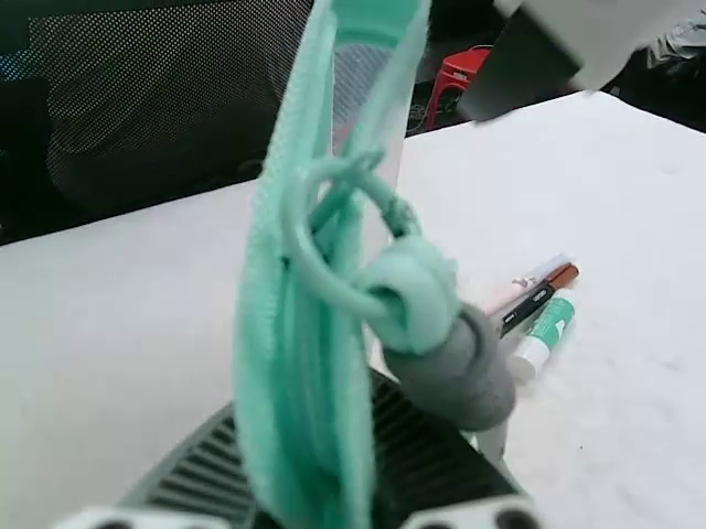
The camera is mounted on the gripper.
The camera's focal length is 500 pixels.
Estimate depth: the stationery seen at (545,315). Roughly is fine.

13 inches

please estimate depth for the spot at pixel (464,395)
Roughly is fine.

5 inches

What distance is the spot at pixel (495,159) from the camera at? Roughly is fine.

22 inches

